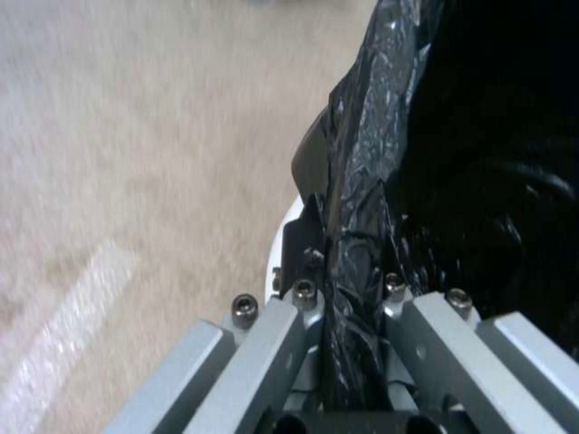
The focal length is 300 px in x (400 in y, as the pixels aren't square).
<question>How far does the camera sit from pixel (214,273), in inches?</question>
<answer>Its depth is about 13.7 in.</answer>
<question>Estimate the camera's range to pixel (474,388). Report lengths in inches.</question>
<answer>Somewhere near 2.8 in.</answer>
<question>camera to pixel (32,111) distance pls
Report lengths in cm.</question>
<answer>Pixel (32,111) sits about 37.7 cm away.</answer>
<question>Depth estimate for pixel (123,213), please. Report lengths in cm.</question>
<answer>It's about 35.3 cm away.</answer>
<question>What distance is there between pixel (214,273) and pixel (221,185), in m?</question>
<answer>Around 0.093 m.</answer>
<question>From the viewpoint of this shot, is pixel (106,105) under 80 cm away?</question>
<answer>Yes.</answer>
